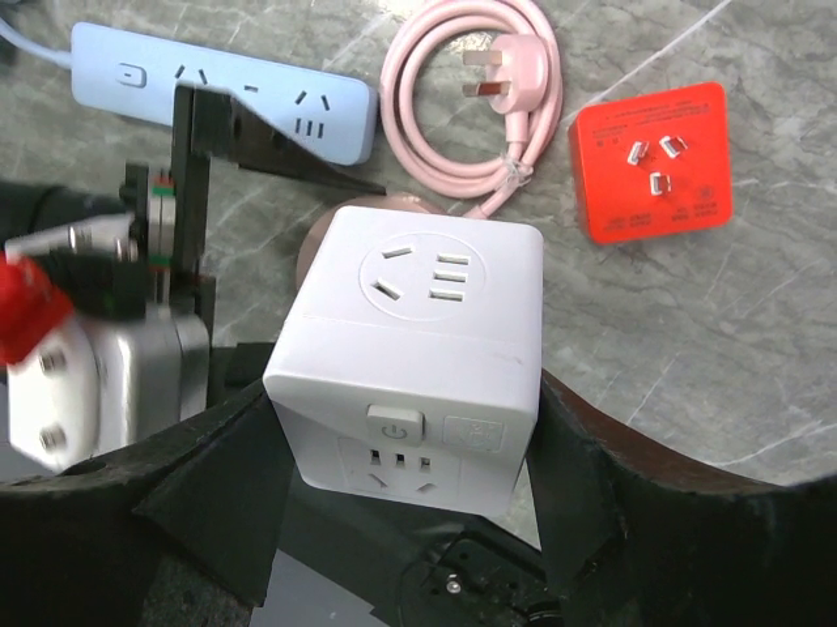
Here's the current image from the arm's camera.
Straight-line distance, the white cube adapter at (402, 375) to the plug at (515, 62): 205 millimeters.
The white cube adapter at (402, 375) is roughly 57 millimeters across.
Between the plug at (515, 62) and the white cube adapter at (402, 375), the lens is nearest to the white cube adapter.
